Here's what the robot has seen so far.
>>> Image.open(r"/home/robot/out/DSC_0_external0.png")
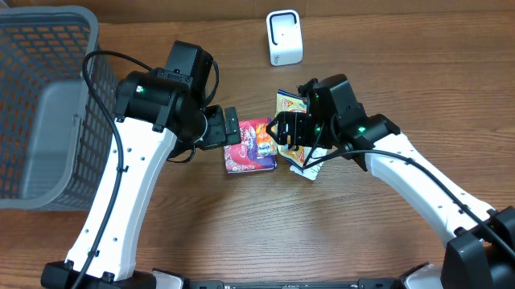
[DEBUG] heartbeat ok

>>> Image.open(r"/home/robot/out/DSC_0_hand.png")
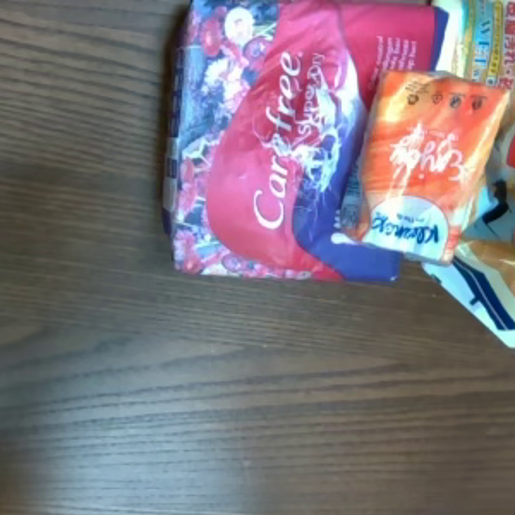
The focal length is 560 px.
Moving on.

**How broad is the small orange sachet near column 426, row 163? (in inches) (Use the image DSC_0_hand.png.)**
2.0

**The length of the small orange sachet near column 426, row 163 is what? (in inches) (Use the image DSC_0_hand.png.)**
2.9

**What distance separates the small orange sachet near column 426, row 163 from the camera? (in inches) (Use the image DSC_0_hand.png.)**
9.1

